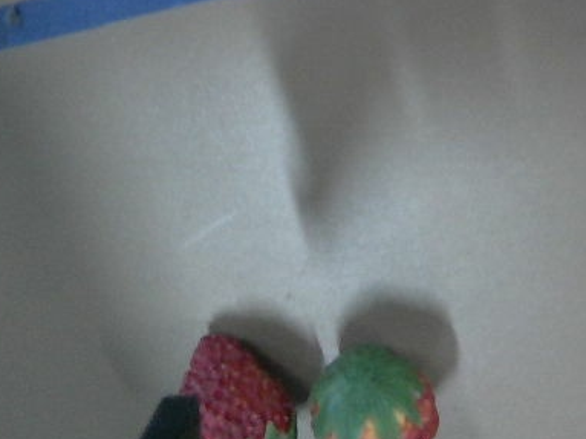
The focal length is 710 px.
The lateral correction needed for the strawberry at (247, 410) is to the left.
